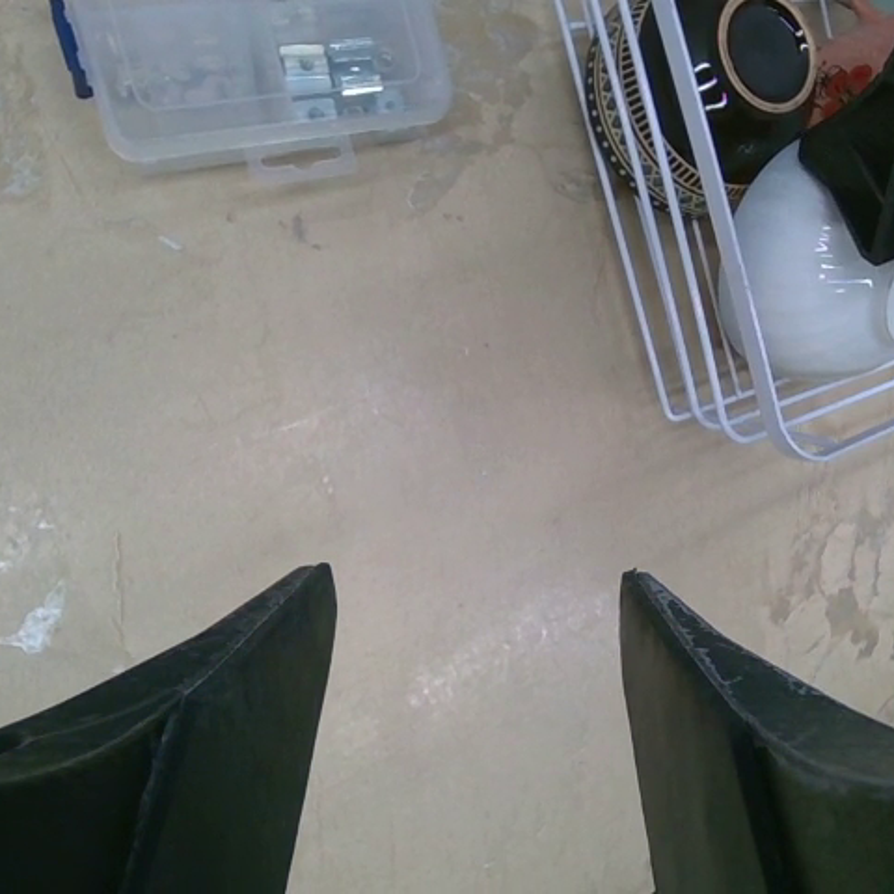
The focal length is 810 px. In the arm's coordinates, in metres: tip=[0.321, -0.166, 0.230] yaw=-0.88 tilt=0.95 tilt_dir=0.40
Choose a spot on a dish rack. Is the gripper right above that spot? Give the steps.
Dish rack: pixel (826, 418)
Going straight down, the gripper lands at: (308, 530)
Error right in the picture ~ 0.291 m
Error up in the picture ~ 0.062 m
Picture right, in the arm's axes = (cos(yaw), sin(yaw)) = (cos(-0.88), sin(-0.88)) = (0.637, -0.771)
Picture up, in the arm's axes = (-sin(yaw), cos(yaw)) = (0.771, 0.637)
Move = error right * picture right + error up * picture up = 0.291 * (0.637, -0.771) + 0.062 * (0.771, 0.637) = (0.233, -0.185) m
Goal = tip + move = (0.321, -0.166) + (0.233, -0.185) = (0.554, -0.351) m
Length of the move = sqrt(0.233**2 + (-0.185)**2) = 0.298 m
Lined up (within 0.02 m)? 0.298 >= 0.02, so no
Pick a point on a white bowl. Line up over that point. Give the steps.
White bowl: pixel (848, 311)
Going straight down, the gripper lands at: (308, 530)
Error right in the picture ~ 0.206 m
Error up in the picture ~ 0.094 m
Picture right, in the arm's axes = (cos(yaw), sin(yaw)) = (cos(-0.88), sin(-0.88)) = (0.637, -0.771)
Picture up, in the arm's axes = (-sin(yaw), cos(yaw)) = (0.771, 0.637)
Move = error right * picture right + error up * picture up = 0.206 * (0.637, -0.771) + 0.094 * (0.771, 0.637) = (0.204, -0.099) m
Goal = tip + move = (0.321, -0.166) + (0.204, -0.099) = (0.525, -0.265) m
Length of the move = sqrt(0.204**2 + (-0.099)**2) = 0.227 m
Lined up before moving (within 0.02 m)? 0.227 >= 0.02, so no
